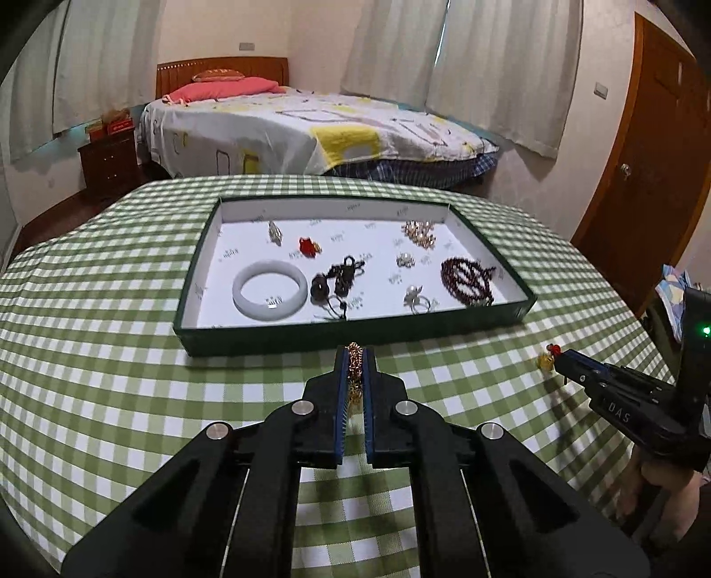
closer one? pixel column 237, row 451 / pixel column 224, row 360 Pixel column 237, row 451.
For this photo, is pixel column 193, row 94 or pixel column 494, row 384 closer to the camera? Pixel column 494, row 384.
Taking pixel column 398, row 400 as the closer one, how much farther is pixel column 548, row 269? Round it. About 11 inches.
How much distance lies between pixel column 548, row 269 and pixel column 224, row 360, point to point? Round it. About 18 inches.
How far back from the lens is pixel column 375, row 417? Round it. About 3 inches.
